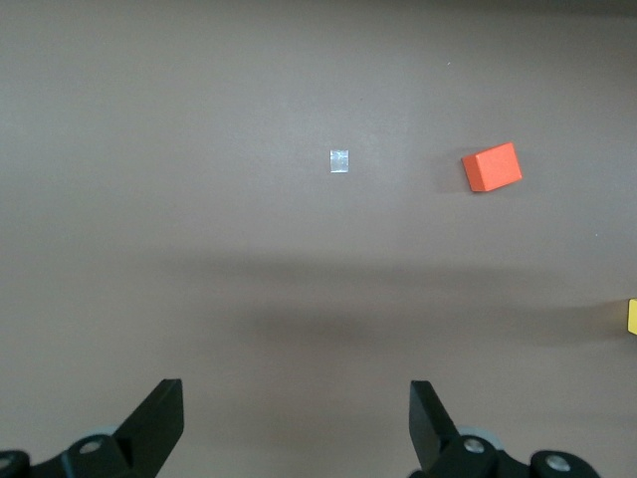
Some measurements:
How far is it, along the gripper's heading, from the fingertips to the orange cube at <492, 168>, in cm? Answer: 33.0
What's the lateral misalignment of the orange cube at <492, 168> relative to the jaws, in cm? Count right as positive. Answer: +22.4
